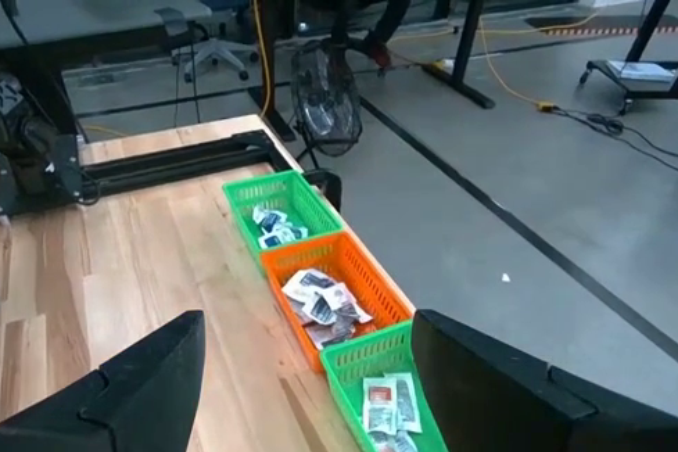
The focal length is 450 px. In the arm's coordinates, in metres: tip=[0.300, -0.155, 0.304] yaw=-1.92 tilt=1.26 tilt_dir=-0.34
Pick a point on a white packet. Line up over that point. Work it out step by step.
White packet: at (380, 387)
Where the gripper would land: below the image
Offset right in the image: about 0.086 m
Offset up in the image: about 0.182 m
Image right, in the arm's axes = (cos(yaw), sin(yaw)) = (cos(-1.92), sin(-1.92)) = (-0.342, -0.940)
Image up, in the arm's axes = (-sin(yaw), cos(yaw)) = (0.940, -0.342)
Move = offset right * image right + offset up * image up = 0.086 * (-0.342, -0.940) + 0.182 * (0.940, -0.342) = (0.142, -0.143) m
Goal = tip + move = (0.300, -0.155) + (0.142, -0.143) = (0.442, -0.298) m
Length of the move = sqrt(0.142^2 + (-0.143)^2) = 0.202 m
Lined up before moving (within 0.02 m)? 0.202 >= 0.02, so no
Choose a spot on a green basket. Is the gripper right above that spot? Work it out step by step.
Green basket: at (370, 355)
Where the gripper would land: below the image
Offset right in the image: about 0.077 m
Offset up in the image: about 0.203 m
Image right, in the arm's axes = (cos(yaw), sin(yaw)) = (cos(-1.92), sin(-1.92)) = (-0.342, -0.940)
Image up, in the arm's axes = (-sin(yaw), cos(yaw)) = (0.940, -0.342)
Move = offset right * image right + offset up * image up = 0.077 * (-0.342, -0.940) + 0.203 * (0.940, -0.342) = (0.164, -0.142) m
Goal = tip + move = (0.300, -0.155) + (0.164, -0.142) = (0.464, -0.297) m
Length of the move = sqrt(0.164^2 + (-0.142)^2) = 0.217 m
Lined up (within 0.02 m)? 0.217 >= 0.02, so no
